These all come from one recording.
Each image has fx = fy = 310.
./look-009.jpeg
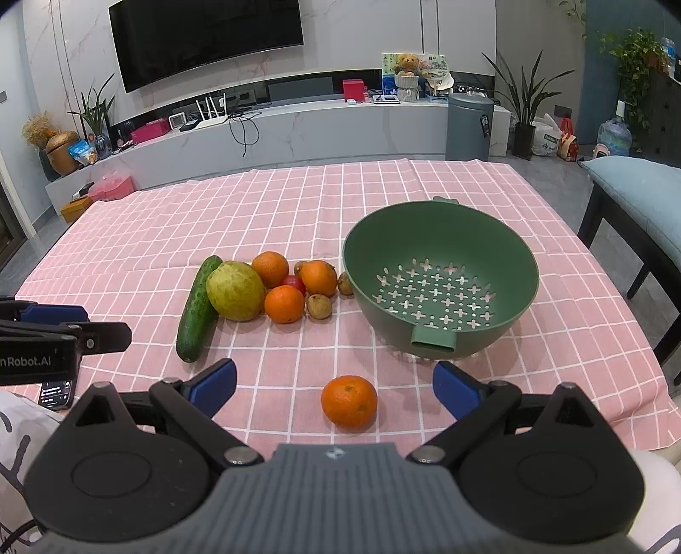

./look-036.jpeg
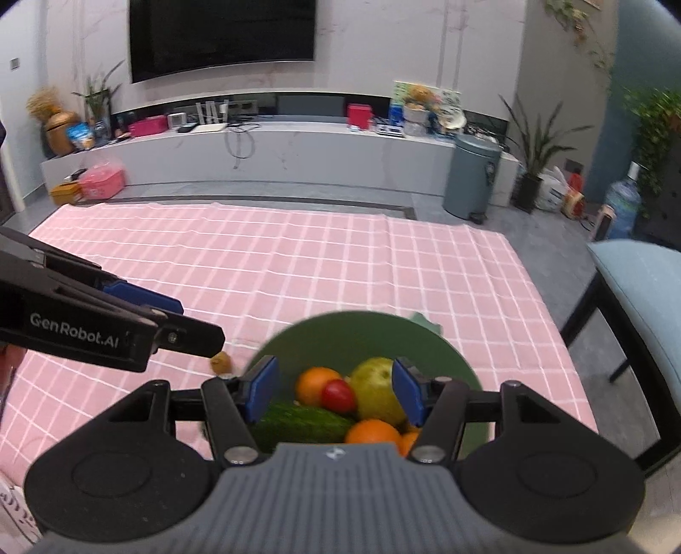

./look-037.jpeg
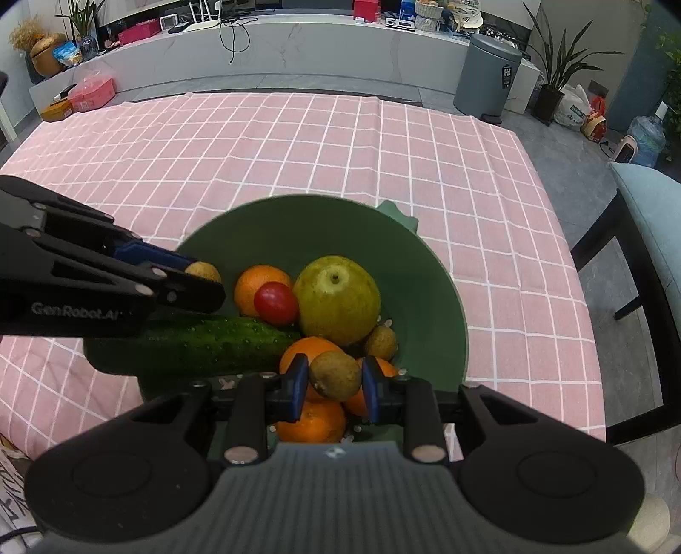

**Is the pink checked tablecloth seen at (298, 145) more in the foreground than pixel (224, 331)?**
No

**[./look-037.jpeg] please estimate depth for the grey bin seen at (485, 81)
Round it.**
107 centimetres

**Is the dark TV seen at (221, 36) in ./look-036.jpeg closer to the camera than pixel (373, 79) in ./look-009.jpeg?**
Yes

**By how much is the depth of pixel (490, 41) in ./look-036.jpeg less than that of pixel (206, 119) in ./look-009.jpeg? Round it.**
45 centimetres

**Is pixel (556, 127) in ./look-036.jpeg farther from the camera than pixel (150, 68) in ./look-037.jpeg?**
Yes

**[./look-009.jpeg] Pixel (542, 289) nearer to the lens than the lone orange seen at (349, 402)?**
No

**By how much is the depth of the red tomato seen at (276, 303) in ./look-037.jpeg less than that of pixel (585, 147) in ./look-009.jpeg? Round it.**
154 centimetres

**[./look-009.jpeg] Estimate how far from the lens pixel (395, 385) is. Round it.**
29 centimetres

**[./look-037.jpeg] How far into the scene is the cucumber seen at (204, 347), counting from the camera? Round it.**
14 centimetres

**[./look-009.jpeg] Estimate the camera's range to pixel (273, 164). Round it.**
178 centimetres

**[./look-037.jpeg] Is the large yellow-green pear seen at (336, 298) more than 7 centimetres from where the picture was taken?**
Yes

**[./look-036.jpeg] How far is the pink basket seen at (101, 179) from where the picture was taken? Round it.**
154 centimetres

